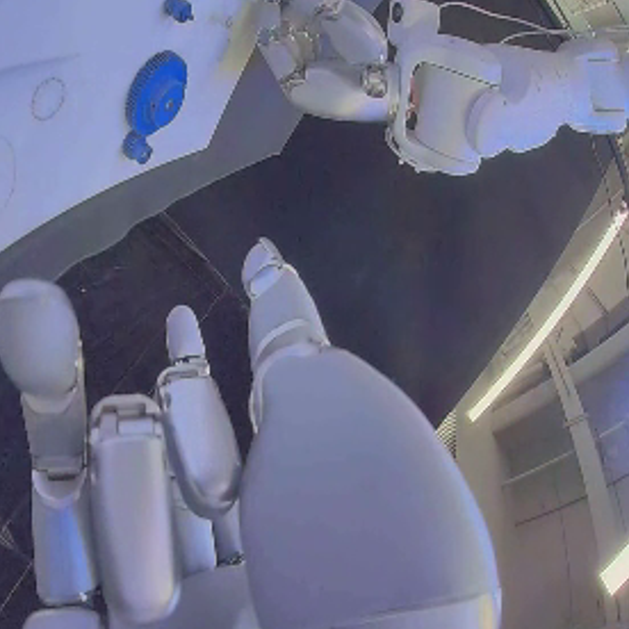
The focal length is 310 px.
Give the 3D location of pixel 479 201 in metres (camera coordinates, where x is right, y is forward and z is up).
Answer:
(0.537, 0.929, 0.304)

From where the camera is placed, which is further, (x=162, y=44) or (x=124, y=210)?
(x=124, y=210)

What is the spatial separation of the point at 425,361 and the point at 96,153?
119.2cm

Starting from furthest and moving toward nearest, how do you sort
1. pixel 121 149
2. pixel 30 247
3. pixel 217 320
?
pixel 217 320 > pixel 121 149 > pixel 30 247

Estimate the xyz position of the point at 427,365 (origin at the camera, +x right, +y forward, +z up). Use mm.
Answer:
(454, 1199, -153)

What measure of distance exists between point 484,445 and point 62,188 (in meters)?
2.660

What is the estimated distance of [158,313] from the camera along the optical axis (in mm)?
804

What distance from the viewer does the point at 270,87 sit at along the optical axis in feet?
1.464

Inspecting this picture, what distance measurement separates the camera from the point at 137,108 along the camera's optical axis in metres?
0.199

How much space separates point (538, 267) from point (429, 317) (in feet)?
1.459

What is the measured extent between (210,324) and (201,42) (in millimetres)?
758

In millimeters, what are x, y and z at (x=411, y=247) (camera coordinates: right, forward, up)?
(326, 1025, 185)

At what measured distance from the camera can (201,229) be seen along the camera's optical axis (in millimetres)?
1051

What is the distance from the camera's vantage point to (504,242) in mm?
974

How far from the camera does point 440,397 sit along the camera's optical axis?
4.135 feet

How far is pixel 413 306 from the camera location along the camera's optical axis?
110.9cm

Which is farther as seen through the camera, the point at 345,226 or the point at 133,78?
the point at 345,226

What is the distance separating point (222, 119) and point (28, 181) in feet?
0.915

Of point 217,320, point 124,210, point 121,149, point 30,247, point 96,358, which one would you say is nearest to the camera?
point 30,247

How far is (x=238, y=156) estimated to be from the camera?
53.5 cm

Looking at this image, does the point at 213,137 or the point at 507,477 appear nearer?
the point at 213,137

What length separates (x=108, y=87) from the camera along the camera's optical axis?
17.0cm

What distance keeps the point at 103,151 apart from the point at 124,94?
0.043 m
